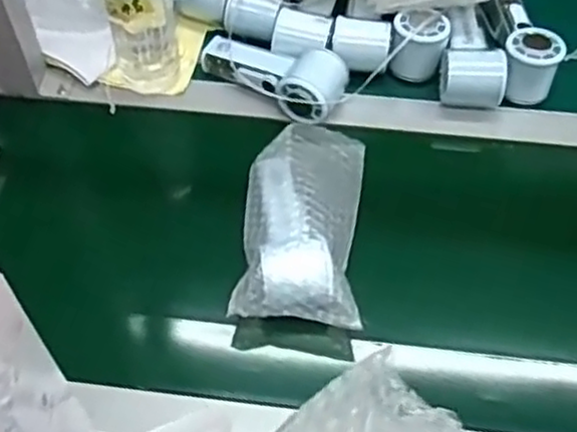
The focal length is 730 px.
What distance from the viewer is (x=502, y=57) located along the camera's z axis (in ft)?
2.376

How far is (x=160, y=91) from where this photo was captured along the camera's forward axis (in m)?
0.771

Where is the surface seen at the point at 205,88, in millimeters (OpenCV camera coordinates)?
(-89, -136, 779)

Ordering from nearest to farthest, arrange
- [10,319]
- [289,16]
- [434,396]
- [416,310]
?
1. [10,319]
2. [434,396]
3. [289,16]
4. [416,310]

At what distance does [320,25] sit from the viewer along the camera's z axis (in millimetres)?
759

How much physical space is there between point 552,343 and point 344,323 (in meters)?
1.052

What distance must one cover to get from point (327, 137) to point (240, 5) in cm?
18.3

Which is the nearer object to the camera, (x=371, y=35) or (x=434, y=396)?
(x=434, y=396)

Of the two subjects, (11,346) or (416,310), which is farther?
(416,310)

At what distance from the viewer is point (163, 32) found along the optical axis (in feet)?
2.330

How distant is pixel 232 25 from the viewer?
776 millimetres

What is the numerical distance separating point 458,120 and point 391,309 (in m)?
0.681

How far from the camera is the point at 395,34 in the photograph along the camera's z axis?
0.743 meters

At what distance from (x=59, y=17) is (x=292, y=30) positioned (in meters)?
0.252

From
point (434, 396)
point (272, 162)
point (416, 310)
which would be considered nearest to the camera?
point (434, 396)

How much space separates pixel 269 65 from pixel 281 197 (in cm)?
16.3

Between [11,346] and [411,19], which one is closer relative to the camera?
[11,346]

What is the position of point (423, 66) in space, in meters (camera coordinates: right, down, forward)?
(0.140, -0.155, 0.761)

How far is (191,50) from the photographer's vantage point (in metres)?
0.805

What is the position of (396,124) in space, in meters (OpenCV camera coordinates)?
(0.111, -0.094, 0.750)

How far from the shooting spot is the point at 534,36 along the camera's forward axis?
732 millimetres

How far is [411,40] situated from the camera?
2.420 ft

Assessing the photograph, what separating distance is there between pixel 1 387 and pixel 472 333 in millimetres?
1114
